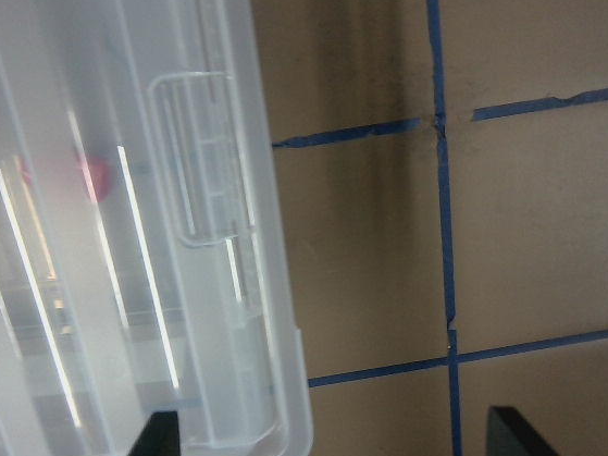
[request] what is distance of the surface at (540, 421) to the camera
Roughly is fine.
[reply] 0.54 m
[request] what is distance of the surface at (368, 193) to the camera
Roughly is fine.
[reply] 0.45 m
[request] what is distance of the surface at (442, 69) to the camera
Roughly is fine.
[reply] 0.43 m
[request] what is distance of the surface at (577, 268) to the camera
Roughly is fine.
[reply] 0.49 m
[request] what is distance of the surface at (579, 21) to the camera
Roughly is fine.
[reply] 0.43 m
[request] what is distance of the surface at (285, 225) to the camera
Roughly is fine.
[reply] 0.46 m
